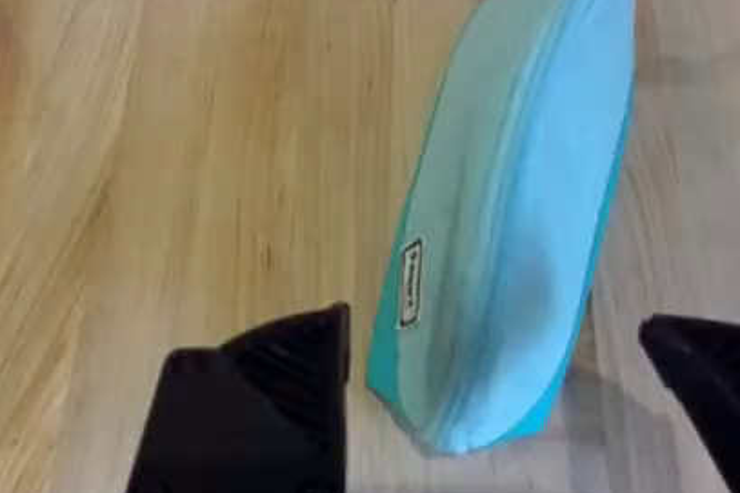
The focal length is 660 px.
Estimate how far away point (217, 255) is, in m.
0.308
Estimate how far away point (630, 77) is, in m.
0.291
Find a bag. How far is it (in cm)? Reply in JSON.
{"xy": [504, 211], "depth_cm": 20.0}
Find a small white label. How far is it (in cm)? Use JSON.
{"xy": [411, 253], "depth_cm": 25.3}
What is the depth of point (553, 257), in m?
0.232
